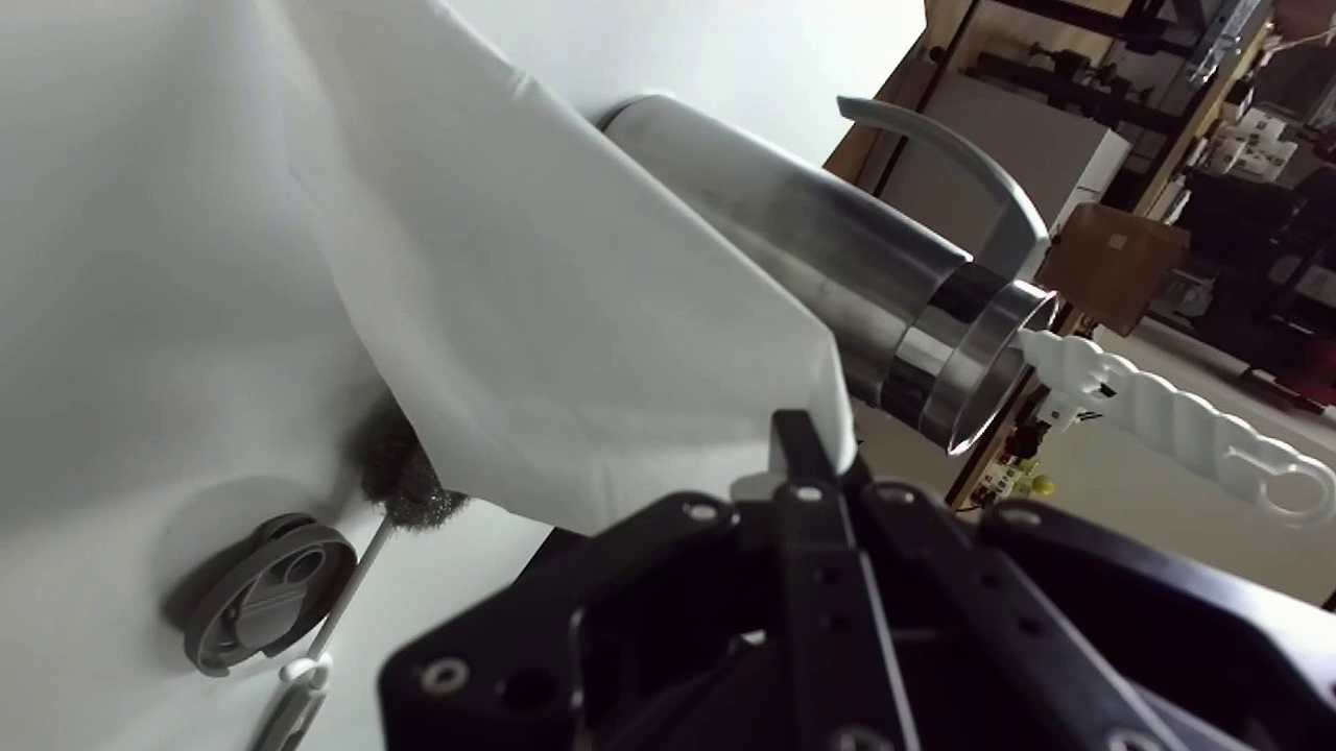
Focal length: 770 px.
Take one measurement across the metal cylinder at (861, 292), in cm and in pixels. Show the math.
True size ≈ 21.0 cm
Edge pixels: (632, 158), (1014, 381)
Apparent size = √((1014 − 632)² + (381 − 158)²) = 442 px
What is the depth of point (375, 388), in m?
0.389
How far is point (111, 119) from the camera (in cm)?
24.5
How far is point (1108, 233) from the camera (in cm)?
223.6
